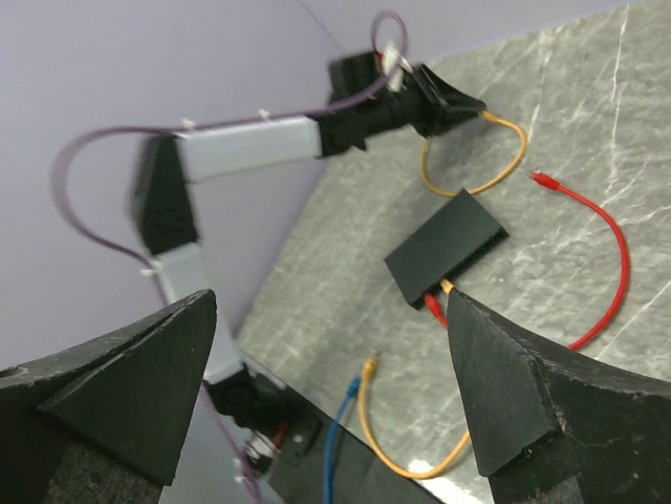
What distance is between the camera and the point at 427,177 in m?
0.691

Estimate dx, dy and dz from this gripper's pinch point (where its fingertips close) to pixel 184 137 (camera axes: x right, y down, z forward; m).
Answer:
(-0.168, -0.141, 0.298)

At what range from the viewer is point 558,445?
0.070 m

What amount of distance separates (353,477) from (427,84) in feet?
1.795

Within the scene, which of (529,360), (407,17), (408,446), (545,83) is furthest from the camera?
(407,17)

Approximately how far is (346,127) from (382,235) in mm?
212

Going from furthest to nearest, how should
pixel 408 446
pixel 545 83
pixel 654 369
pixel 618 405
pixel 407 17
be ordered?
1. pixel 407 17
2. pixel 545 83
3. pixel 408 446
4. pixel 654 369
5. pixel 618 405

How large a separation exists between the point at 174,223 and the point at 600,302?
1.502 feet

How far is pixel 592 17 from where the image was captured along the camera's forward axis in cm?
61.5

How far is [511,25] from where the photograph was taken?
27.82 inches

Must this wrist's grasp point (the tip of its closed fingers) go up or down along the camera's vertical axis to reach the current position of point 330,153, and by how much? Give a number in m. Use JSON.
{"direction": "up", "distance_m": 0.148}

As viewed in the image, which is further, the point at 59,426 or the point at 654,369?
the point at 654,369

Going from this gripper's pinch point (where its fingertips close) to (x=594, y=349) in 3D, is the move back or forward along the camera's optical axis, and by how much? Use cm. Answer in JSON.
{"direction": "forward", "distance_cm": 25.3}

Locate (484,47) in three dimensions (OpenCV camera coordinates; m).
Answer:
(0.263, -0.374, 0.761)

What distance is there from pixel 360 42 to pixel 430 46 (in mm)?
178

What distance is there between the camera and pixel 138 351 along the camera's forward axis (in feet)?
0.311

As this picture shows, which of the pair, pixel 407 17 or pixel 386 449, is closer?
pixel 386 449

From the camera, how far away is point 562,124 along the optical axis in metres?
0.558

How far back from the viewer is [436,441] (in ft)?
1.526

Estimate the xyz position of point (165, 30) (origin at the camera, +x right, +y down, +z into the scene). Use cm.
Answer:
(-32.9, -40.3, 75.4)

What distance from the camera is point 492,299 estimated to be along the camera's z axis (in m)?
0.504

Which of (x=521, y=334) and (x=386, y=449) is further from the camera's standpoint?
(x=386, y=449)

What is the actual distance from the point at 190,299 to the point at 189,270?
381 mm

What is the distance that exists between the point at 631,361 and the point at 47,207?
0.831 meters

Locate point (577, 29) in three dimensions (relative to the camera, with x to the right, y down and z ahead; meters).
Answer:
(0.357, -0.335, 0.623)

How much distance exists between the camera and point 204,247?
2.784 feet

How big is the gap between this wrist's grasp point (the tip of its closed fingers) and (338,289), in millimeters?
565
